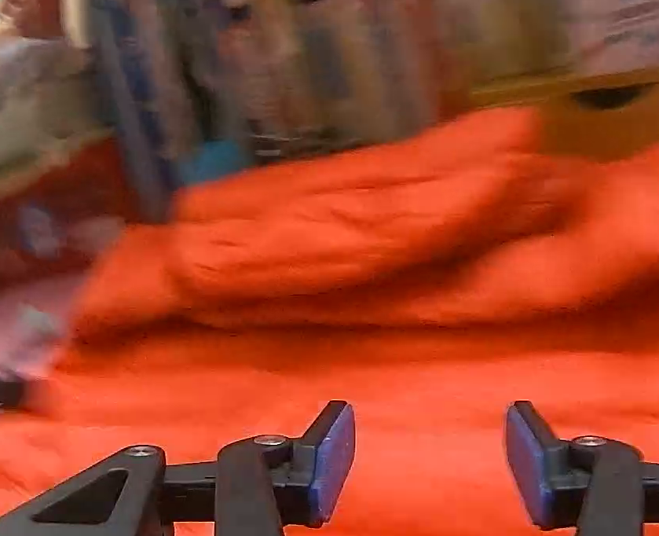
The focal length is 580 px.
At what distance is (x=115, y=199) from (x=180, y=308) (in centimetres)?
32.1

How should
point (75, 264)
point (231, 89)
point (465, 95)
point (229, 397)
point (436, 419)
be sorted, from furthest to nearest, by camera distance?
point (75, 264) → point (231, 89) → point (465, 95) → point (229, 397) → point (436, 419)

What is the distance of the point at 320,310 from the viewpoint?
318 mm

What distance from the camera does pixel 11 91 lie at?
1.898ft

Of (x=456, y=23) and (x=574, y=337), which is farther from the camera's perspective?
(x=456, y=23)

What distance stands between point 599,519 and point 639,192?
263 millimetres

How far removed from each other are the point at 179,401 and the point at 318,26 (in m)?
0.390

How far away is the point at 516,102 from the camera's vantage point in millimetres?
471

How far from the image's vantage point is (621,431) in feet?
0.646

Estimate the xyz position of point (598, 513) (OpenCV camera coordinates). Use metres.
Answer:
(0.034, 0.032, 0.066)

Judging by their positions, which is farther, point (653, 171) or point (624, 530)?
point (653, 171)

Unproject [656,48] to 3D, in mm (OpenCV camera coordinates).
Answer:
(258, -183, 400)

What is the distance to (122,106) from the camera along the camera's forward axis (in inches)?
23.31

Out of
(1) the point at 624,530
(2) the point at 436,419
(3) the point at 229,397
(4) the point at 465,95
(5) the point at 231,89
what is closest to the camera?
(1) the point at 624,530

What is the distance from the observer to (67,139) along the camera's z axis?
0.552m

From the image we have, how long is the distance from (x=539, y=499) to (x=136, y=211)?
613mm

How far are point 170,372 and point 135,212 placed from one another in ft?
1.139

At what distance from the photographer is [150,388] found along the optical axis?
1.072 feet

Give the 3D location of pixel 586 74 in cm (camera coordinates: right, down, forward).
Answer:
(20.7, -16.3, 43.5)

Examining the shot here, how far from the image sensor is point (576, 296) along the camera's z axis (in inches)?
10.02

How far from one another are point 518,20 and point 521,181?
0.262m

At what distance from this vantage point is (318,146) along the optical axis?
0.589 metres

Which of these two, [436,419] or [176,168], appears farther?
[176,168]
